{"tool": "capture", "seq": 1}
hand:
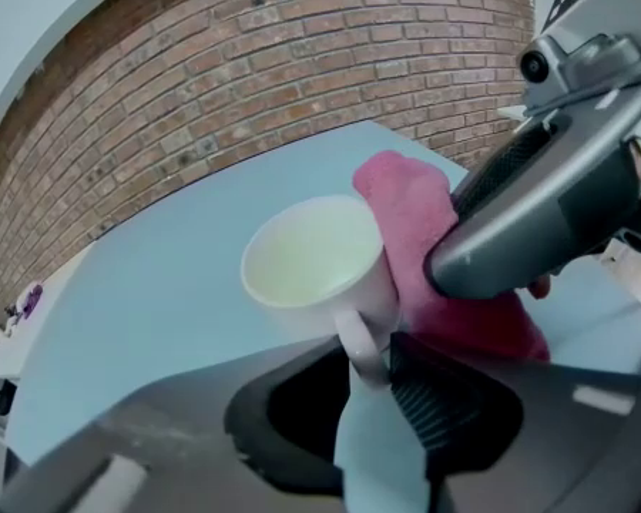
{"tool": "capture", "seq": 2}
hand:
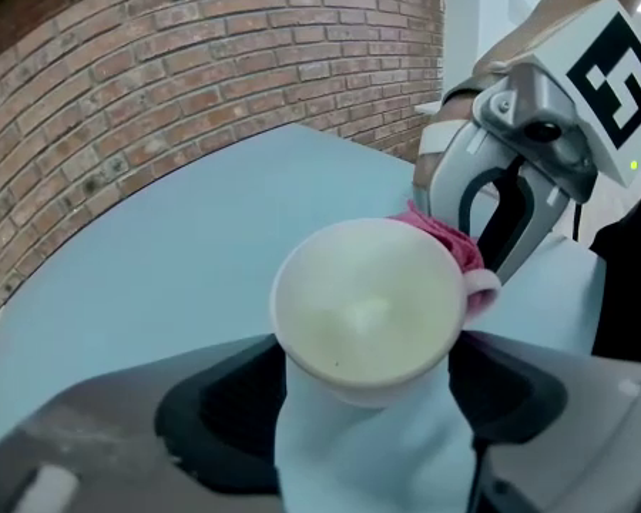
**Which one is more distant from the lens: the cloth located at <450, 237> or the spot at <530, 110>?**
cloth located at <450, 237>

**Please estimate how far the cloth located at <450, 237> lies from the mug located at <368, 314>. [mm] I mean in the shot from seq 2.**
56

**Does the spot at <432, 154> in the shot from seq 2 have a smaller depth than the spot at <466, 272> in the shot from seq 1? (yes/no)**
no

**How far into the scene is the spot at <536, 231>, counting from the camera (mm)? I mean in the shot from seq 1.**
40

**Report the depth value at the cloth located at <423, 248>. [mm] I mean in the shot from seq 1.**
72

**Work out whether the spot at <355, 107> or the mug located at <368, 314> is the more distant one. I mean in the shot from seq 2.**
spot at <355, 107>

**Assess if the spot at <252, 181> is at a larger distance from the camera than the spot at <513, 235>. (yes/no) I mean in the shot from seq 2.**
yes

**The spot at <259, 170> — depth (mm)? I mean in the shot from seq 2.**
401

